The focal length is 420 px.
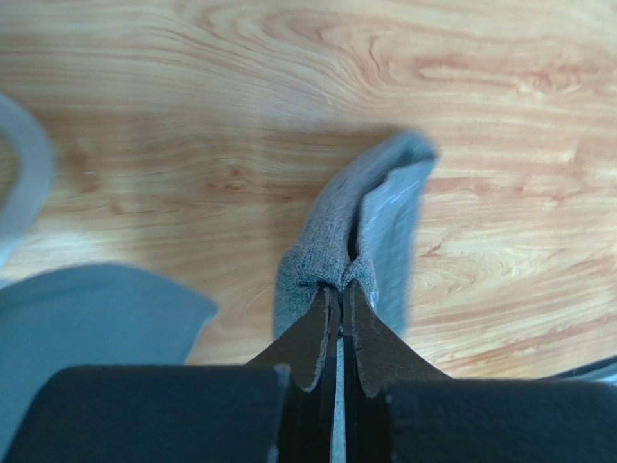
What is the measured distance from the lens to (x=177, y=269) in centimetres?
30.3

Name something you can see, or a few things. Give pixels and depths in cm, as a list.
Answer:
- napkin (380,222): 34.0 cm

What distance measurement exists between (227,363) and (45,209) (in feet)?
0.565

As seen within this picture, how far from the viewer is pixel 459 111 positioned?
1.115 feet

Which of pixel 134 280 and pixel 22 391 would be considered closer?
pixel 22 391

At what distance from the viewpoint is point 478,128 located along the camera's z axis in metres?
0.352

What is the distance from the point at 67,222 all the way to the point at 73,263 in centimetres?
2.8

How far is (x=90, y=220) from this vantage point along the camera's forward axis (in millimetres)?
272

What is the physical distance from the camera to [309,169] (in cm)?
31.2

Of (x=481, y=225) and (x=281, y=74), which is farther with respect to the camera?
(x=481, y=225)

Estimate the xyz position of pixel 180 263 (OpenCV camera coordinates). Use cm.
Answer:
(-8.9, 2.3, 30.3)

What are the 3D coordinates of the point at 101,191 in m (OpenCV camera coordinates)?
(-0.128, -0.024, 0.269)

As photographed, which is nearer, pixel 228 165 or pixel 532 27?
pixel 228 165

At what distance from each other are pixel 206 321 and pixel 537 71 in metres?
0.352

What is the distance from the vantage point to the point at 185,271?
306mm

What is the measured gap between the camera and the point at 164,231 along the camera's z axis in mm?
291

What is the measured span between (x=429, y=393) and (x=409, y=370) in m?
0.046

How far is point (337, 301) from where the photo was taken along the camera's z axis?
0.120m
